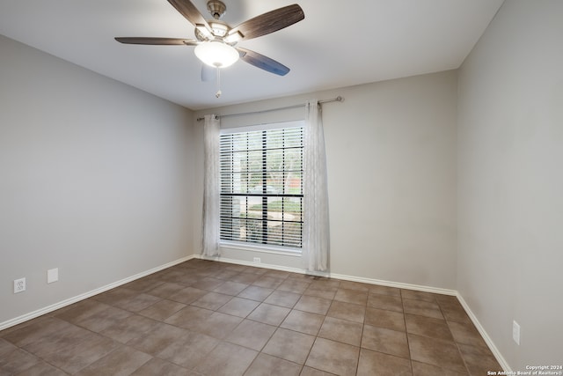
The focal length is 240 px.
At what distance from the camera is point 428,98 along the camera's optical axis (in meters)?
2.77

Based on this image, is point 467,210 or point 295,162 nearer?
point 467,210

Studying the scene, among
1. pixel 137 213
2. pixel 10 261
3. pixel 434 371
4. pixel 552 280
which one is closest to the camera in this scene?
pixel 552 280

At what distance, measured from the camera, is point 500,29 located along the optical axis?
175 cm

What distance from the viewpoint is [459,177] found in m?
2.60

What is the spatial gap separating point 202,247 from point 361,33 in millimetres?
3696

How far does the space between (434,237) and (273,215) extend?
2159mm

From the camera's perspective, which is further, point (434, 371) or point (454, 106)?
point (454, 106)

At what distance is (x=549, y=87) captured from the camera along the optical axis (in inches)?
49.3

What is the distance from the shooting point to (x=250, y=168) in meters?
3.88

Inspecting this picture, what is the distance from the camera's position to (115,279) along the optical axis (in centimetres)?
298

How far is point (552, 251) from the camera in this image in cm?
121

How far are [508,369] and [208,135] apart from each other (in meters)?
4.14

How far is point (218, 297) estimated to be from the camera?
2711mm

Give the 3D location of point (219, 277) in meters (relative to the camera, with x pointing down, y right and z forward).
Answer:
(1.25, -0.86, 3.27)

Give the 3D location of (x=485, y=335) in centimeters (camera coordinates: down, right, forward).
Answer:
(120, 166, 192)

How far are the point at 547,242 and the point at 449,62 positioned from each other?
209 cm

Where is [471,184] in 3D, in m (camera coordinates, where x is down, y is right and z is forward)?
(-0.03, 1.84, 2.29)

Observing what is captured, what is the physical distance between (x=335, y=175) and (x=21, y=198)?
10.9 ft

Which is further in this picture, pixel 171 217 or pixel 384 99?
pixel 171 217

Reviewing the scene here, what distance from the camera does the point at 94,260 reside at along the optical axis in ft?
9.05

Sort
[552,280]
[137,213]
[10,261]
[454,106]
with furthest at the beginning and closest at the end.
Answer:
[137,213] → [454,106] → [10,261] → [552,280]

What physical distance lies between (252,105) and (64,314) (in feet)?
11.1
